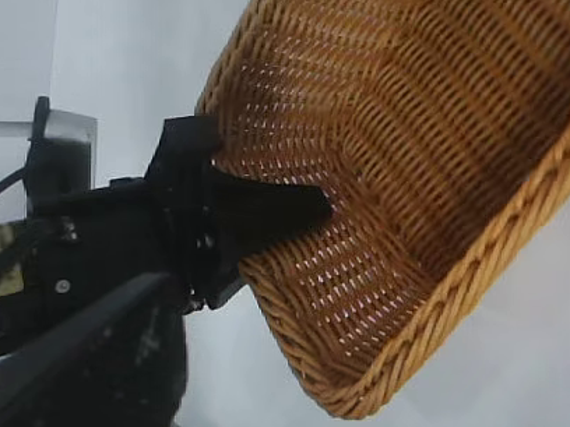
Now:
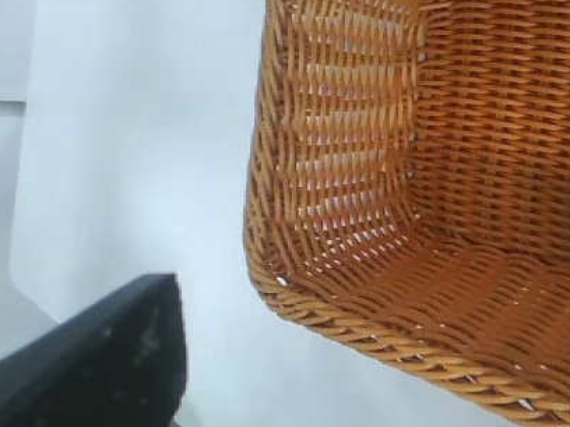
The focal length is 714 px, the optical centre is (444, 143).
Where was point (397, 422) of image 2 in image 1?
out of view
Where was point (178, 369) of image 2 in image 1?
on the gripper
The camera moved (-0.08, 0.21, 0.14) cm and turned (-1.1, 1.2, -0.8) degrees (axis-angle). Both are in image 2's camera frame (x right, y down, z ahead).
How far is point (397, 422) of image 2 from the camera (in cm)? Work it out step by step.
Match in image 1: out of view, so can't triangulate
Estimated depth ≈ 37.4 cm
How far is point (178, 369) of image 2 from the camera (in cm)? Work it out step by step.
Match in image 1: it moves with the camera, so can't triangulate
Estimated depth ≈ 11.9 cm
